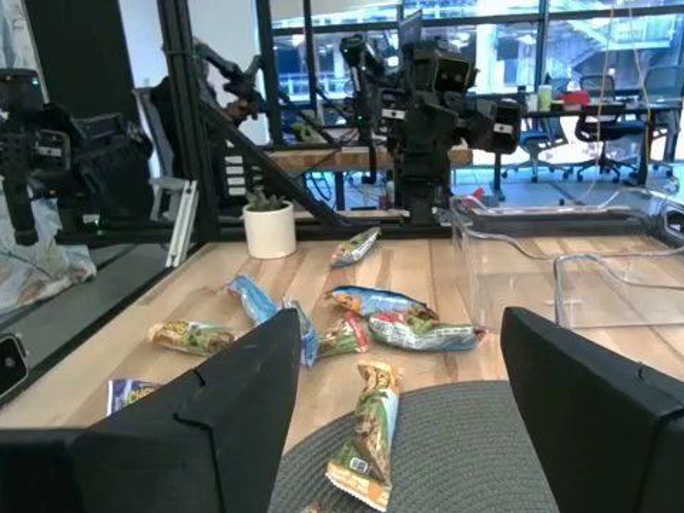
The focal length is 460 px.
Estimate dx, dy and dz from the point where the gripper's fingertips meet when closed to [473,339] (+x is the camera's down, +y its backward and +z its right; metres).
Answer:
(0.060, -0.323, 0.107)

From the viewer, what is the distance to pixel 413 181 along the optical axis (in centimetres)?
73.8

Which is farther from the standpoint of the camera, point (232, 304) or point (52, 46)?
point (52, 46)

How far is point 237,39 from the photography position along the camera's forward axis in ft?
8.638

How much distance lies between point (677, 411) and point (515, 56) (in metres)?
4.547

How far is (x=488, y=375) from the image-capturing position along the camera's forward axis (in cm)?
39.7

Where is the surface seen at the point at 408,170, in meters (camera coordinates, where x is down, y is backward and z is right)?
(-0.134, -0.719, 0.103)

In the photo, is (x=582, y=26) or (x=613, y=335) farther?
(x=582, y=26)

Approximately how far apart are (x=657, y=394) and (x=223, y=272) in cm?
64.4

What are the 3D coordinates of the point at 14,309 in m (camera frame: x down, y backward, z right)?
(0.293, -2.637, -1.791)

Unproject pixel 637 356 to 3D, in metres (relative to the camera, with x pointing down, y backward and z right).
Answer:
(0.091, -0.404, 0.267)

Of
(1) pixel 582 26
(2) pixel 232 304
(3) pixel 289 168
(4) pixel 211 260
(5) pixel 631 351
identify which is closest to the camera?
(5) pixel 631 351

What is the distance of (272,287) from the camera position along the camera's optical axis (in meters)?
0.609

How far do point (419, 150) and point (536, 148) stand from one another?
4202mm

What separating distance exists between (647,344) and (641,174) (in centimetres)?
437.3

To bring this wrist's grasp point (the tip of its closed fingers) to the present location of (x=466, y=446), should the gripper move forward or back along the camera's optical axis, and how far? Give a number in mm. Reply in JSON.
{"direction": "forward", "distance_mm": 211}

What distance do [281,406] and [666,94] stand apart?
15.615 feet

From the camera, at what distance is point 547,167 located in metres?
4.353

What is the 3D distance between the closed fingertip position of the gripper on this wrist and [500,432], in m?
0.265

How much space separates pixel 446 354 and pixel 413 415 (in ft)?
0.310

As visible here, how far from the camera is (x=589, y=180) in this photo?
4220mm

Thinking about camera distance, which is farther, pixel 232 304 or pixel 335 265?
pixel 335 265

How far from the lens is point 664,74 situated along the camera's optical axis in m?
3.683

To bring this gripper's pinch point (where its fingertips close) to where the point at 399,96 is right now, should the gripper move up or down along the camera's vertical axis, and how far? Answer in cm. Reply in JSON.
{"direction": "up", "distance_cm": 23.0}

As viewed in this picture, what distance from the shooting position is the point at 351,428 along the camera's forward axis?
34.8cm

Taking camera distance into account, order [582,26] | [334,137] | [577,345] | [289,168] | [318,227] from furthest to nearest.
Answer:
[582,26] > [334,137] > [289,168] > [318,227] > [577,345]

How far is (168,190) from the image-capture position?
790 mm
